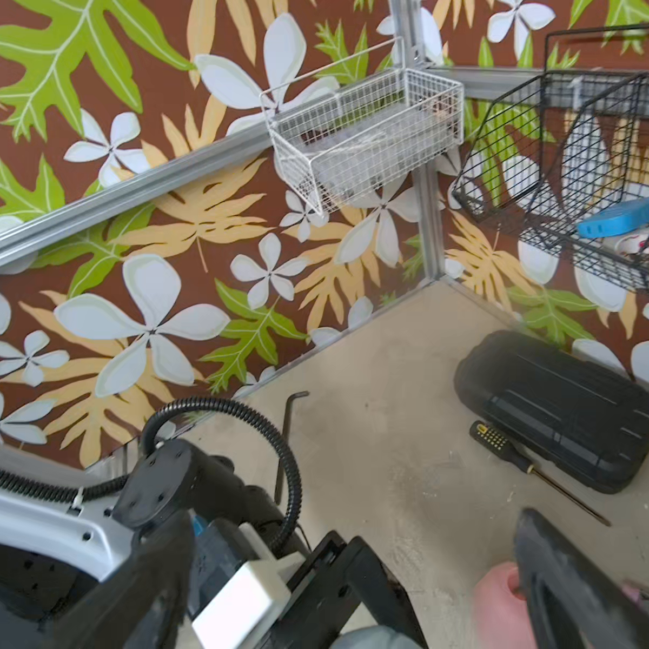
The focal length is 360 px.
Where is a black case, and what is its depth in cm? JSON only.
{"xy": [564, 406], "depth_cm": 48.9}
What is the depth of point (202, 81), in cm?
52.0
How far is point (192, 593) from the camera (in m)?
0.160
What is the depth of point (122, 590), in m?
0.068
